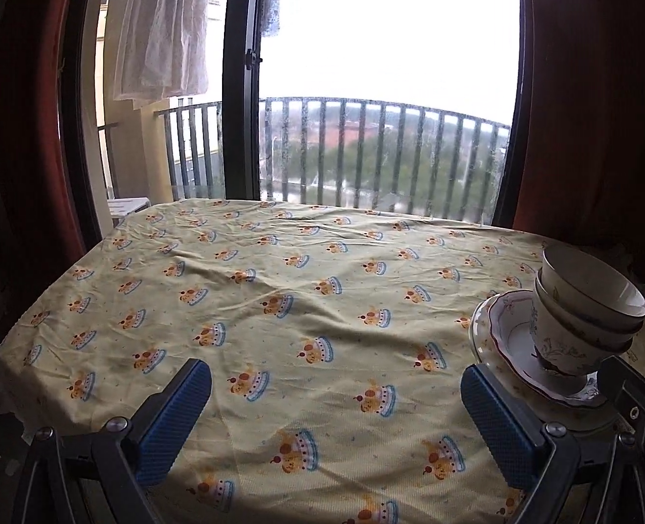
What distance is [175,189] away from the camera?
2.560 m

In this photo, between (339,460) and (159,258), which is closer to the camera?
(339,460)

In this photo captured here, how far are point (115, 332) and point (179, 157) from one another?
2561 millimetres

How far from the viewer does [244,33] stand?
0.600 metres

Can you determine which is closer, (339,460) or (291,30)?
(339,460)

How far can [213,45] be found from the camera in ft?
4.044

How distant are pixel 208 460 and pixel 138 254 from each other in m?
0.400

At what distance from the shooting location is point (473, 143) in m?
0.708

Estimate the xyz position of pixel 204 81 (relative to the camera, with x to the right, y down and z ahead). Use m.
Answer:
(-0.644, -0.976, 1.323)

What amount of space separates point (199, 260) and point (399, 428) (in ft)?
1.228

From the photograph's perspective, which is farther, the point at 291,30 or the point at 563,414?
the point at 291,30

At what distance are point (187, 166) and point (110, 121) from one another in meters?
0.911

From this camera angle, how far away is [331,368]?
278 millimetres

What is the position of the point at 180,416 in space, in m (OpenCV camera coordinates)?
(-0.047, 0.050, 0.081)

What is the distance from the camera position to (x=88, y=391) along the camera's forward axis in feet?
0.707

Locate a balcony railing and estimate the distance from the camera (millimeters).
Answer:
(379, 154), 780 millimeters

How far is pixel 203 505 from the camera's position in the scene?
150 millimetres

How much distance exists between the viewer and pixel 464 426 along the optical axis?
0.212 metres

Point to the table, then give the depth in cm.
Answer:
[282,276], 41.6 cm
